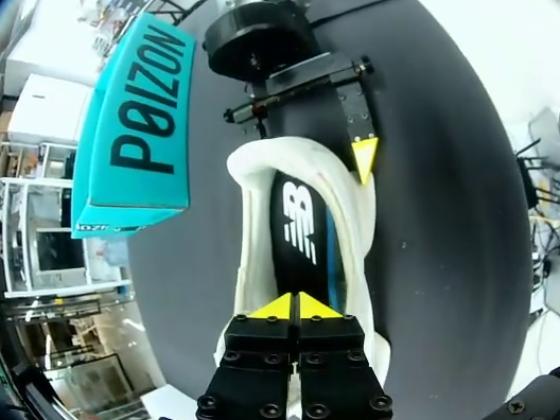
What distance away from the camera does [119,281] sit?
6.829ft

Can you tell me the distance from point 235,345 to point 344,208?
0.304ft

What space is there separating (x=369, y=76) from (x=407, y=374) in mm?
316

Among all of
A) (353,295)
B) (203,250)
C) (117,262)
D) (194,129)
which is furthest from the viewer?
(117,262)

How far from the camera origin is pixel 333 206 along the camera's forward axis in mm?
127

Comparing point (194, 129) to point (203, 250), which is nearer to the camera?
point (203, 250)

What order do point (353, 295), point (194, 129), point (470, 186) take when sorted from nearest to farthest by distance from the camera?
point (353, 295)
point (470, 186)
point (194, 129)

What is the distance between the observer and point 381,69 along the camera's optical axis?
184mm

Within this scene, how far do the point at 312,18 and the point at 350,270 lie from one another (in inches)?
12.56

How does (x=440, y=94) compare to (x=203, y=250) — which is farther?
(x=203, y=250)

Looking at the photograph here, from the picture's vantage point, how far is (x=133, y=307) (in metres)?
2.249

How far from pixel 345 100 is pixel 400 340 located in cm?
22.3

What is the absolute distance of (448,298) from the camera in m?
0.147

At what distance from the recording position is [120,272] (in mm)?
2151

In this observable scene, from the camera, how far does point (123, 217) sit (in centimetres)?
27.3

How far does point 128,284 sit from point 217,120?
2.733 m

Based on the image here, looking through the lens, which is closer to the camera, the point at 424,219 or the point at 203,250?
the point at 424,219

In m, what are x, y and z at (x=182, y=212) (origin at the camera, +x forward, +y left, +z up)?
(0.329, 0.152, -0.004)

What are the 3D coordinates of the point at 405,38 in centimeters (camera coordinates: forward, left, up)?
(16.6, -13.7, 19.5)

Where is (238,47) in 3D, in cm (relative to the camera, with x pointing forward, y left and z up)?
(11.8, 3.0, 10.7)

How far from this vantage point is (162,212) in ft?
0.997

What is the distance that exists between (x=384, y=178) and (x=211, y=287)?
0.845ft

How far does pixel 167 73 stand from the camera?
0.996 feet
